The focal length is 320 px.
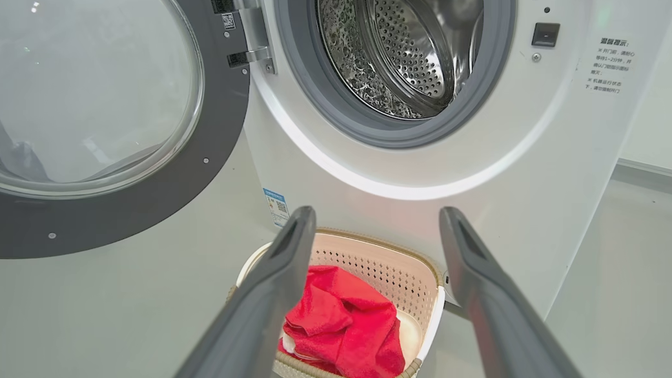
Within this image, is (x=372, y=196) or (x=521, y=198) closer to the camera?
(x=521, y=198)

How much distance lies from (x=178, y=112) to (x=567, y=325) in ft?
2.29

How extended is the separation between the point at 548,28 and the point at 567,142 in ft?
0.37

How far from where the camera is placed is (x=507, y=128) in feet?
1.14

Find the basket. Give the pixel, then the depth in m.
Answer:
[390, 271], 0.538 m

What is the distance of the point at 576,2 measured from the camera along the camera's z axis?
0.25 metres

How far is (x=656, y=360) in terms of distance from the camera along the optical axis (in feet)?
1.46

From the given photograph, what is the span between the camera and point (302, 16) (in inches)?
18.70

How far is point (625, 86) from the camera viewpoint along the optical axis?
0.25 meters

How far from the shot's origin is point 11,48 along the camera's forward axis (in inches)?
11.80

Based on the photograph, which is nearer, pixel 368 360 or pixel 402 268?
pixel 368 360

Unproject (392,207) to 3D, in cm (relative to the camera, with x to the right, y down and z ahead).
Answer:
(9.0, 2.9, 50.2)

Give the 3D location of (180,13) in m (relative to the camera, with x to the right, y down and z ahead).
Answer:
(-0.180, -0.204, 0.377)

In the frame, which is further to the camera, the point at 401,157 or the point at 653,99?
the point at 653,99

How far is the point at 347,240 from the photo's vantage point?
21.92 inches

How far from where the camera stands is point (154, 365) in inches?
21.58

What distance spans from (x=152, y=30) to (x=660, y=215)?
1.09 m

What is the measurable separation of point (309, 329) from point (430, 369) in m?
0.21

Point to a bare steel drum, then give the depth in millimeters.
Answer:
(403,38), 720 millimeters
